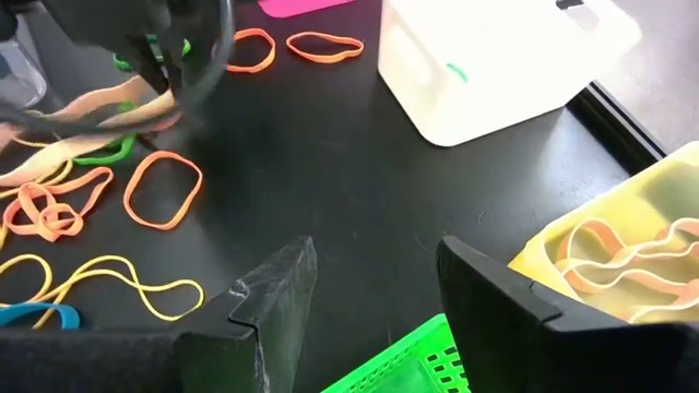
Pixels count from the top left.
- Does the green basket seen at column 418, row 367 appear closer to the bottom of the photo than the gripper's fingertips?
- Yes.
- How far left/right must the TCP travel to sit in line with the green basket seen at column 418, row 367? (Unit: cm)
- Right by 3.4 cm.
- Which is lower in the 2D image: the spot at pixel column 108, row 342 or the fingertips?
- The spot at pixel column 108, row 342.
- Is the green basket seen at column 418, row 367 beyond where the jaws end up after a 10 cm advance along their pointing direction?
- No.
